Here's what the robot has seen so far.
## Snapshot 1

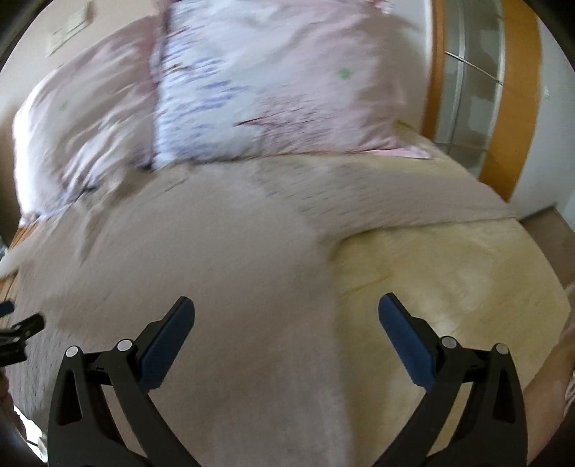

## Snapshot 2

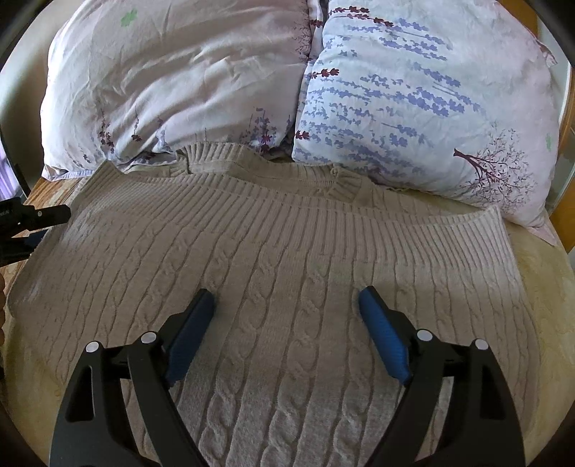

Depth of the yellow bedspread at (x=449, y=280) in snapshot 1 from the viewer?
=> 15.4 centimetres, roughly.
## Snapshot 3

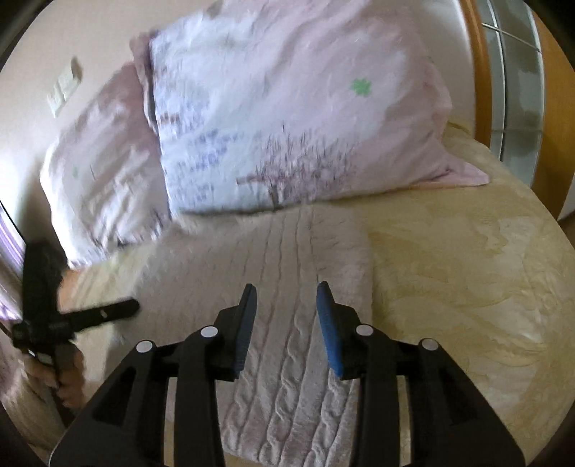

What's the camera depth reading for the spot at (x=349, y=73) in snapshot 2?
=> 15.0 centimetres or so.
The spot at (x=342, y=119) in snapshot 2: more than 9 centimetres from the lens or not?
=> Yes
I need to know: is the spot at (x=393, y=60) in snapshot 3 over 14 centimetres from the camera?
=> Yes
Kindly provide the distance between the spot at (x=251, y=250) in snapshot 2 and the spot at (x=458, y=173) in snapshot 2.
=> That's roughly 19.5 centimetres.
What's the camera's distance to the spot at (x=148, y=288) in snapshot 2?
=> Roughly 10.5 centimetres from the viewpoint.
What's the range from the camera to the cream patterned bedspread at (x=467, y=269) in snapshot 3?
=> Its depth is about 15.0 centimetres.
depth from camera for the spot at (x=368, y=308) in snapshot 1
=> Depth: 14.8 centimetres.
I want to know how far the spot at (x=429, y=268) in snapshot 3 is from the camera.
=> The depth is 16.8 centimetres.
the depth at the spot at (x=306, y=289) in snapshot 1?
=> Roughly 15.4 centimetres from the viewpoint.
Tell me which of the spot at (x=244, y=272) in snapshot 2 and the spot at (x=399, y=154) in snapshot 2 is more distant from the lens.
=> Looks like the spot at (x=399, y=154) in snapshot 2.
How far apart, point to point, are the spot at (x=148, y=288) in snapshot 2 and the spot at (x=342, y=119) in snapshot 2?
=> It's about 19.0 centimetres.
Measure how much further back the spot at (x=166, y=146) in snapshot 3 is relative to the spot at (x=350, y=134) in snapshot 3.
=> 6.8 centimetres more distance.
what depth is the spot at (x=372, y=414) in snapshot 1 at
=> Roughly 9.4 centimetres from the viewpoint.
